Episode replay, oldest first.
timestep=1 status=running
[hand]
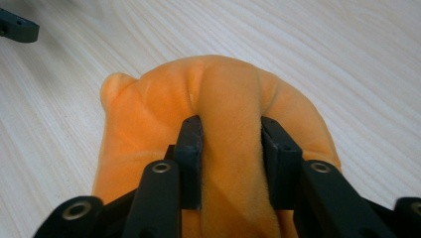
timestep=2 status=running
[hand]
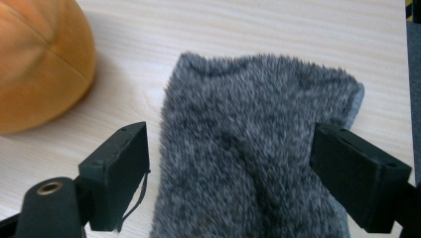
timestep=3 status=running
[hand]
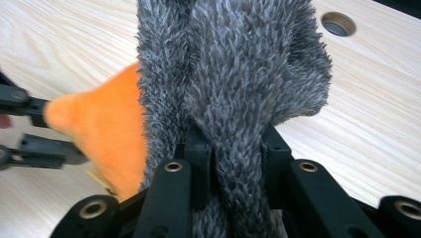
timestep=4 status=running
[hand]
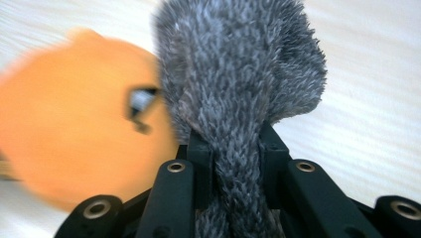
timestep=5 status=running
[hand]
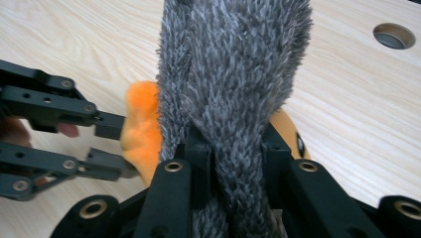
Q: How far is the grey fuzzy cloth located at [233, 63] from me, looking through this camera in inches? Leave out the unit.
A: 2.8
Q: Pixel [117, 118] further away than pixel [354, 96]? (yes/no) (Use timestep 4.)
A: no
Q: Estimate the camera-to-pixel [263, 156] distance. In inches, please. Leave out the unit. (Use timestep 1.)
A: 3.5
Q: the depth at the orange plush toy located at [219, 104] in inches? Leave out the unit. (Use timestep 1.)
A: 3.9
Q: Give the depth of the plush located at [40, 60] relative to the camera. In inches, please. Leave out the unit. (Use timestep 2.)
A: 5.1
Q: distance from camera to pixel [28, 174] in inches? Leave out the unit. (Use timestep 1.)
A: 7.0
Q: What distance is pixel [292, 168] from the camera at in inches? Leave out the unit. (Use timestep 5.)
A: 2.7
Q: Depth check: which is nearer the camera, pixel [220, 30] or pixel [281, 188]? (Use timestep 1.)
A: pixel [281, 188]
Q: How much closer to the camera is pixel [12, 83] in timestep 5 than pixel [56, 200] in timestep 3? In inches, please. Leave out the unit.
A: 1.7
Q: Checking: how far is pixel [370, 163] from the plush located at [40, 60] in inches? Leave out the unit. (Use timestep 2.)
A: 6.8
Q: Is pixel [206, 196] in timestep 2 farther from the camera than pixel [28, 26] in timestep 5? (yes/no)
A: no
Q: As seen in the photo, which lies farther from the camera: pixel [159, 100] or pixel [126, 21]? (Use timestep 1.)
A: pixel [126, 21]
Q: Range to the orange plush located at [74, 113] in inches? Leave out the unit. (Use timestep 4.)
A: 5.2
